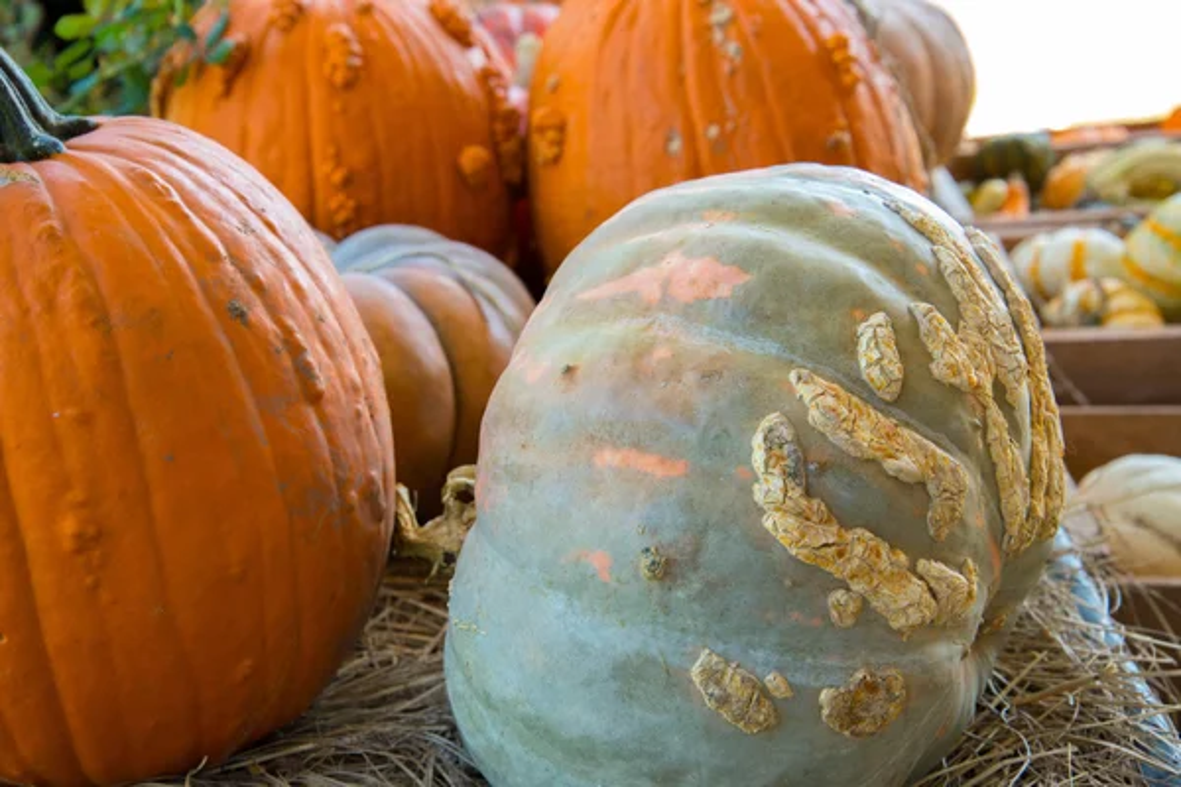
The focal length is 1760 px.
Query: Find the distance between the tan wart growth at (987, 364) and the camera.
Result: Roughly 0.760m.
Query: Compare the depth of the pumpkin stem at (443, 524) and the striped gourd at (1067, 260). Which is farther?
Result: The striped gourd is the farther one.
